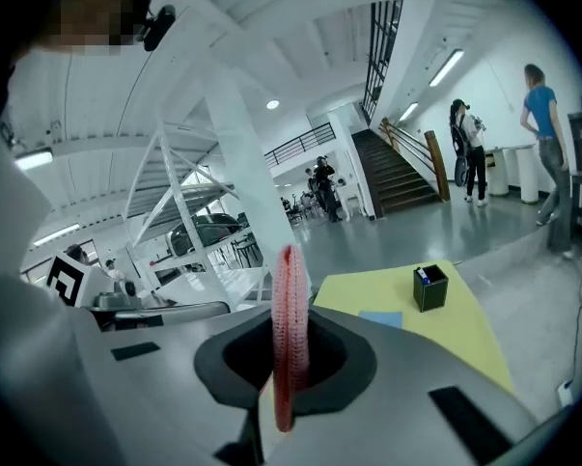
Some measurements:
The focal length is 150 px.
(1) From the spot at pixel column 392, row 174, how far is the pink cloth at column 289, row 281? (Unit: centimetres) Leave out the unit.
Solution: 391
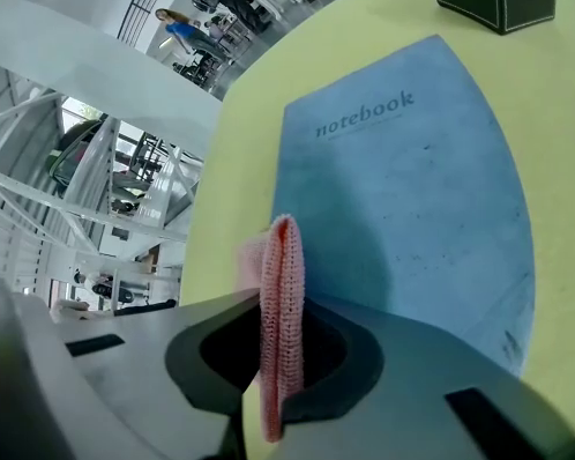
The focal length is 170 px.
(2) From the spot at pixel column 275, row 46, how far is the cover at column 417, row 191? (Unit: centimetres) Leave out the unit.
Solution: 37
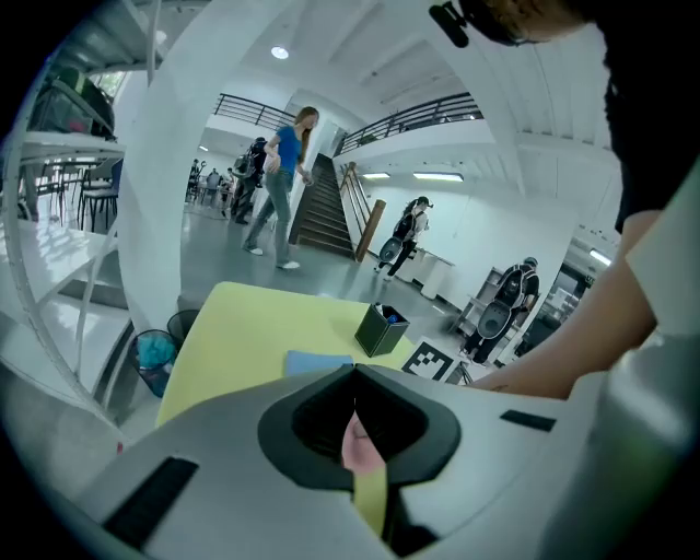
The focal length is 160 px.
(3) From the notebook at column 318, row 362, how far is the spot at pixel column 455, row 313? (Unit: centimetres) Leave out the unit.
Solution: 304
